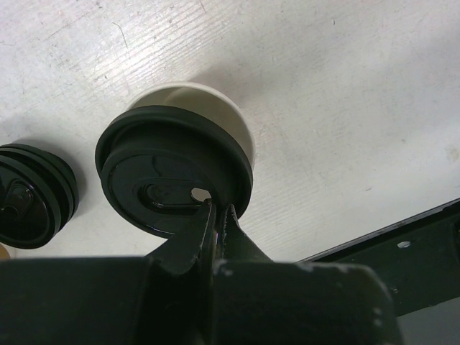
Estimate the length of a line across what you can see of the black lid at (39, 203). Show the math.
Physical size ≈ 8.7 cm
Edge pixels: (39, 149), (39, 246)
Size in the image = 246 − 149 = 97 px
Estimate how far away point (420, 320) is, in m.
0.388
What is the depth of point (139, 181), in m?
0.143
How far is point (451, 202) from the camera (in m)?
0.303
